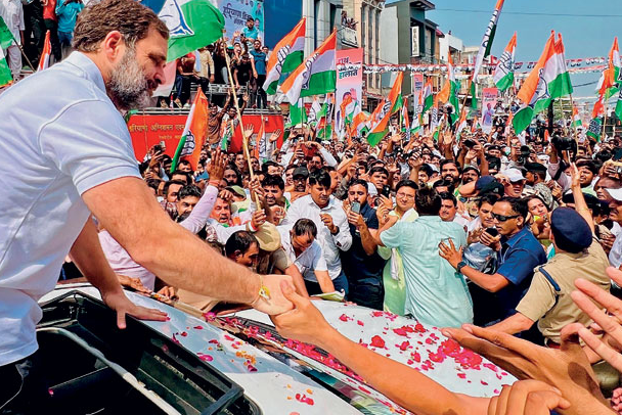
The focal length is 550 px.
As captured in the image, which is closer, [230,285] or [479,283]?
[230,285]

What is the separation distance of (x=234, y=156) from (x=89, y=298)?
921 centimetres

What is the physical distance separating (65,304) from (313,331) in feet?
3.90

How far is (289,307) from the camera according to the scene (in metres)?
1.67

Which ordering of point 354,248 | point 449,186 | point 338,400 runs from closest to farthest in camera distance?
1. point 338,400
2. point 354,248
3. point 449,186

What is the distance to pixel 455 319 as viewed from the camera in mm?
4338

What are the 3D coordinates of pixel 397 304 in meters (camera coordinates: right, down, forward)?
(0.72, 0.82, 4.83)

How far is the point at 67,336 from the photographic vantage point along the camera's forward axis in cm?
215

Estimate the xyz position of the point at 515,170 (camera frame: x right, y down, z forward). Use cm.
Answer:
(287, -54, 816)

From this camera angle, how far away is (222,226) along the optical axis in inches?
215

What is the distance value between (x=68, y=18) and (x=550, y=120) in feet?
59.4

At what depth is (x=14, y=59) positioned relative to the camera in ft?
30.5

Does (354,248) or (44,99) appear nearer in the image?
(44,99)

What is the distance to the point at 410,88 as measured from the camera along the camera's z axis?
159 feet

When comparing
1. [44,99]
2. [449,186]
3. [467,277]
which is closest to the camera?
[44,99]

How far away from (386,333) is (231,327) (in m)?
1.11

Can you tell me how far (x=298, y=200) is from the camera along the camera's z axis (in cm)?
568

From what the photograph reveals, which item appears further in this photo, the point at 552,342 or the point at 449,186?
the point at 449,186

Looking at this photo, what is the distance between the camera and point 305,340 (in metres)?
1.78

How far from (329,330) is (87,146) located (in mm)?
921

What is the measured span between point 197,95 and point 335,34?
3529 mm

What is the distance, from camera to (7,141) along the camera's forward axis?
55.9 inches

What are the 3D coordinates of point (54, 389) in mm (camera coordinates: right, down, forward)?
(-985, 703, 2030)
